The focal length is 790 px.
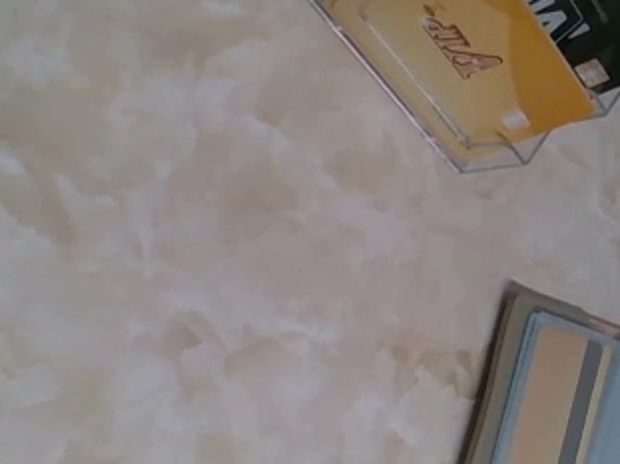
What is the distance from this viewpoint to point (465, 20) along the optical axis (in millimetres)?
264

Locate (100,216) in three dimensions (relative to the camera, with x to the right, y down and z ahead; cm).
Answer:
(-6.4, -0.5, 23.7)

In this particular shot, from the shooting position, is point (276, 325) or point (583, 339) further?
point (583, 339)

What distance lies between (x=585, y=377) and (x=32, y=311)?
25.6 centimetres

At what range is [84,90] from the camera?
0.231m

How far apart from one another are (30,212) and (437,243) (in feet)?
0.535

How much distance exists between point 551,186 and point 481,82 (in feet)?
0.313

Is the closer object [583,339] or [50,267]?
[50,267]

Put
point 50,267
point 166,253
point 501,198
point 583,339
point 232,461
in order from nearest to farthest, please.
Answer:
point 50,267
point 166,253
point 232,461
point 501,198
point 583,339

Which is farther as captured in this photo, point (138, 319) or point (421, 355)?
point (421, 355)

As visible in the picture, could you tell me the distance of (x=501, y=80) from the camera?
0.907ft

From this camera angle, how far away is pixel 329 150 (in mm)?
285

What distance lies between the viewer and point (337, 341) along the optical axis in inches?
11.58

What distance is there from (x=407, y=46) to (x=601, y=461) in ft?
0.756

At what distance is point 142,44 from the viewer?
240 millimetres

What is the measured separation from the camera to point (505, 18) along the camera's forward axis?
0.258m

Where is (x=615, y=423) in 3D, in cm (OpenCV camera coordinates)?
(14.8, 9.3, 38.6)

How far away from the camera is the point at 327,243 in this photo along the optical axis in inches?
11.33

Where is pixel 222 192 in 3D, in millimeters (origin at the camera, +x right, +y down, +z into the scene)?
(-29, -13, 261)

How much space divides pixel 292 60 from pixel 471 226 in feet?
0.356

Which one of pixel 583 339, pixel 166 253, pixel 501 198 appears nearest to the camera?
pixel 166 253

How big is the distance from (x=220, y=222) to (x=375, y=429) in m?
0.109

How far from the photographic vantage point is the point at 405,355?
315 millimetres
